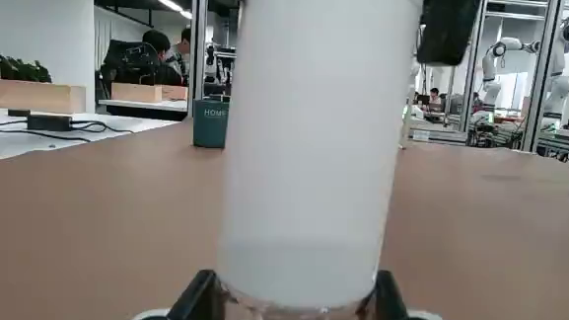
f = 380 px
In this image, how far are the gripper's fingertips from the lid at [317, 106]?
3.1 in.
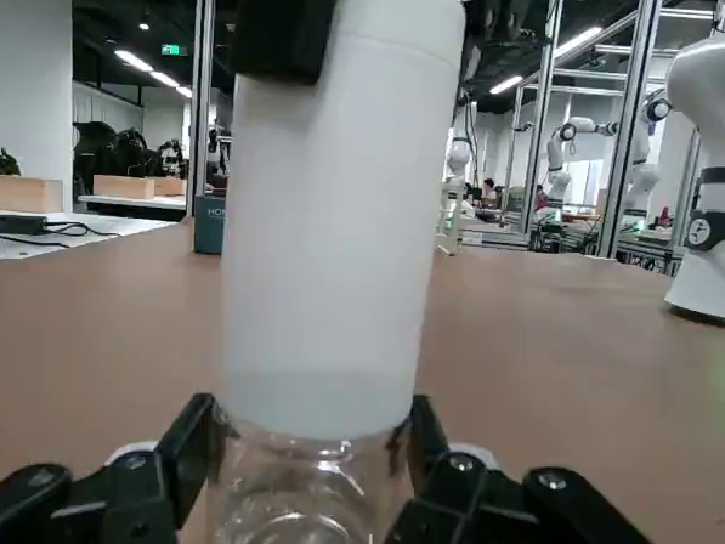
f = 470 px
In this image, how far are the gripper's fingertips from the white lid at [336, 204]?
3.0 in.
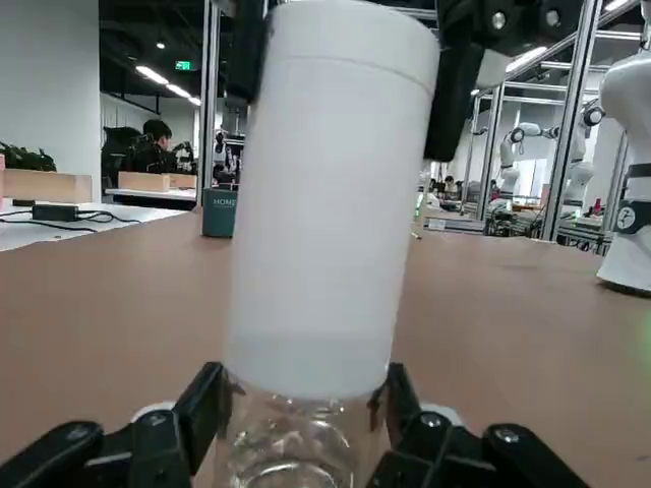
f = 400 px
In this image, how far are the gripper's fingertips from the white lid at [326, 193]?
3.2 in.
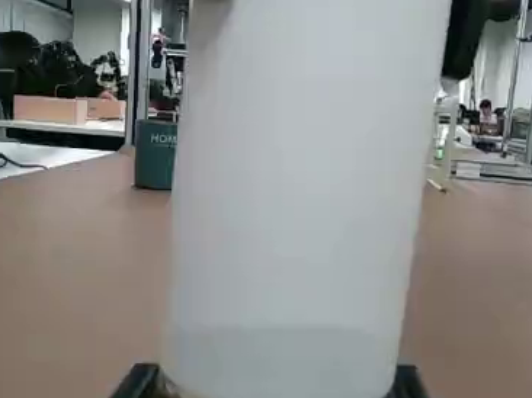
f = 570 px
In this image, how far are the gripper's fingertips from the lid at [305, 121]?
3.2 in.
